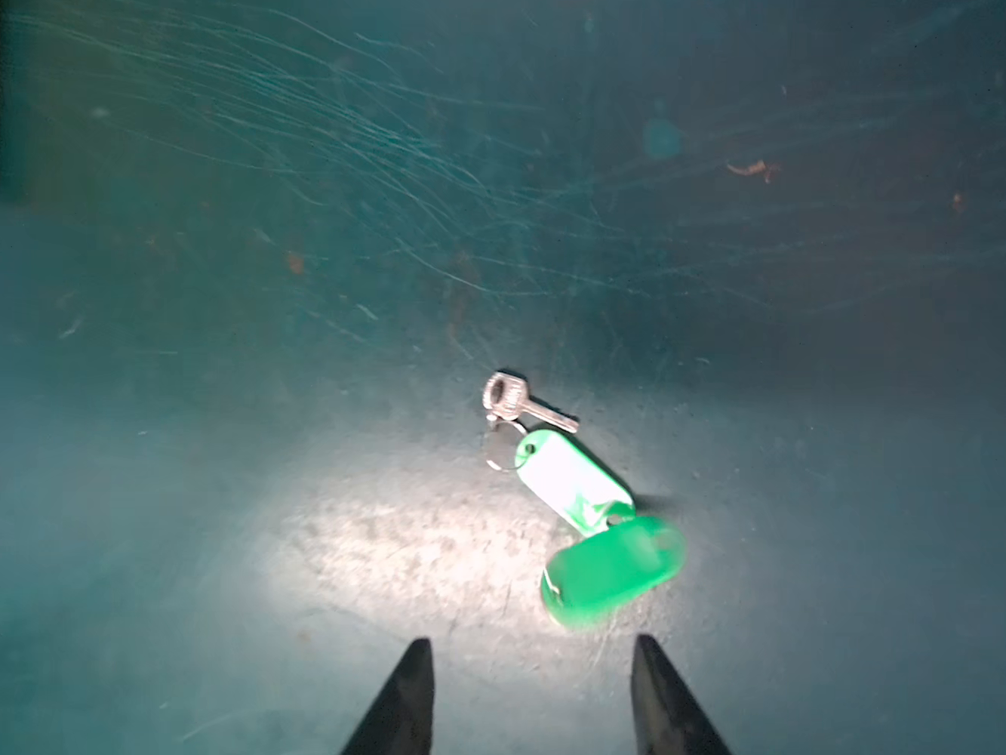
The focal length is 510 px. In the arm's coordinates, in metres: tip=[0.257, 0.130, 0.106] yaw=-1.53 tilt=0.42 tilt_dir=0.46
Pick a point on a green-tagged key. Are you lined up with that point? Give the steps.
Green-tagged key: pixel (558, 471)
Where the gripper would land: (568, 520)
Offset right in the picture ≈ -0.004 m
Offset up in the picture ≈ 0.017 m
Picture right, in the arm's axes = (cos(yaw), sin(yaw)) = (cos(-1.53), sin(-1.53)) = (0.041, -0.999)
Picture up, in the arm's axes = (-sin(yaw), cos(yaw)) = (0.999, 0.041)
Move = offset right × picture right + offset up × picture up = -0.004 × (0.041, -0.999) + 0.017 × (0.999, 0.041) = (0.017, 0.005) m
Goal = tip + move = (0.257, 0.130) + (0.017, 0.005) = (0.274, 0.135) m
Distance to move = √(0.017² + 0.005²) = 0.018 m
Lined up (within 0.02 m)? 0.018 < 0.02, so yes
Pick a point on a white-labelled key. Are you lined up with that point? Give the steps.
White-labelled key: pixel (509, 402)
Where the gripper would land: (568, 520)
Offset right in the picture ≈ -0.022 m
Offset up in the picture ≈ 0.041 m
Picture right, in the arm's axes = (cos(yaw), sin(yaw)) = (cos(-1.53), sin(-1.53)) = (0.041, -0.999)
Picture up, in the arm's axes = (-sin(yaw), cos(yaw)) = (0.999, 0.041)
Move = offset right × picture right + offset up × picture up = -0.022 × (0.041, -0.999) + 0.041 × (0.999, 0.041) = (0.040, 0.024) m
Goal = tip + move = (0.257, 0.130) + (0.040, 0.024) = (0.297, 0.154) m
Distance to move = √(0.040² + 0.024²) = 0.047 m
Lined up (within 0.02 m)? 0.047 ≥ 0.02, so no
